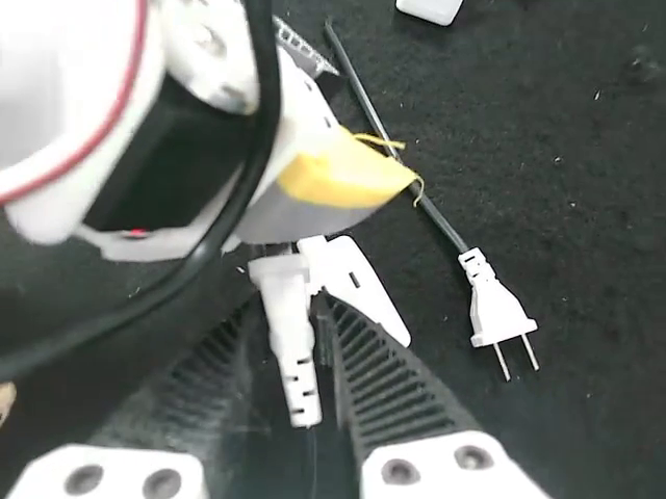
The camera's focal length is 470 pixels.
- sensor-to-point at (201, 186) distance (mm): 86
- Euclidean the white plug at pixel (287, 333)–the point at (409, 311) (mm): 90
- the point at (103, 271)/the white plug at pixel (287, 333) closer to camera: white plug at pixel (287, 333)
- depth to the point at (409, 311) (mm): 195
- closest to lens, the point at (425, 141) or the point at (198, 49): point at (198, 49)
